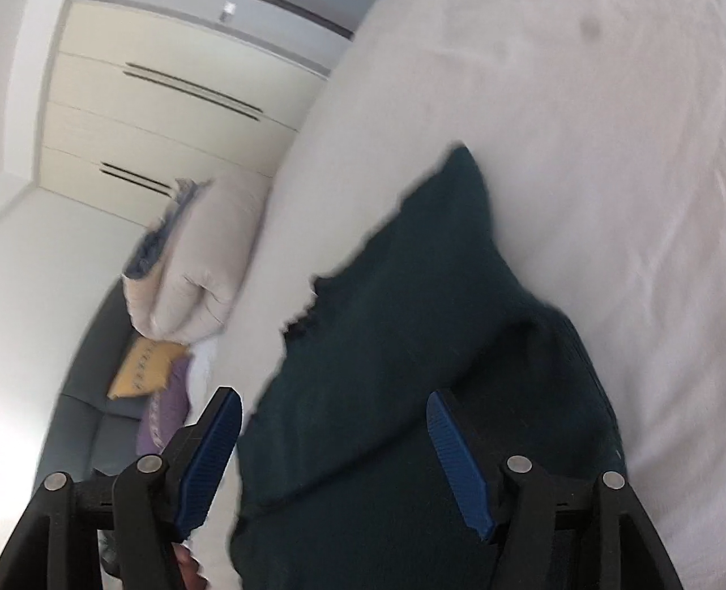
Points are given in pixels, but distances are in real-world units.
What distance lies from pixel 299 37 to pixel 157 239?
1.879 meters

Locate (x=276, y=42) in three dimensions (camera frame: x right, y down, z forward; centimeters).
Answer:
(-55.7, -176.1, 191.5)

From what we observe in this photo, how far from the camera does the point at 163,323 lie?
122.8cm

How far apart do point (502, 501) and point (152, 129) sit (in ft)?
8.801

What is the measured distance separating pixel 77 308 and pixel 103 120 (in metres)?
1.333

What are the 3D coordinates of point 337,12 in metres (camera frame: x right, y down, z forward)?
(-0.177, -2.651, 2.496)

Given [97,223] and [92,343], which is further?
[97,223]

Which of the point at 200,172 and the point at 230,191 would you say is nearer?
the point at 230,191

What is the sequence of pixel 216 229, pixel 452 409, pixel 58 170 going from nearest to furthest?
pixel 452 409 < pixel 216 229 < pixel 58 170

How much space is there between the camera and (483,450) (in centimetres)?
8.2

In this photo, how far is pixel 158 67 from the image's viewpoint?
1.636 metres

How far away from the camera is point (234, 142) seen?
2.181m

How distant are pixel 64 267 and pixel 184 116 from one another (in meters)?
1.358

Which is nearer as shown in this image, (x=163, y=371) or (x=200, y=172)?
(x=163, y=371)

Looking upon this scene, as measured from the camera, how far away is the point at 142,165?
210.3cm

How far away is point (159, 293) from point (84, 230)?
169.7 centimetres

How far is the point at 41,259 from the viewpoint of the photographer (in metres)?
1.675

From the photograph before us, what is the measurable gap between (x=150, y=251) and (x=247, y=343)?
0.786 metres

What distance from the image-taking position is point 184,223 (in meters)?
1.180

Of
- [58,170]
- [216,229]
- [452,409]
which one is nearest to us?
[452,409]

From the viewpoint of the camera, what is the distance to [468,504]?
71mm

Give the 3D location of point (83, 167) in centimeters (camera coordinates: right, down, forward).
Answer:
(-210.8, -100.4, 191.8)

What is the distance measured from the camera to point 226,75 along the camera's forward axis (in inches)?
72.29
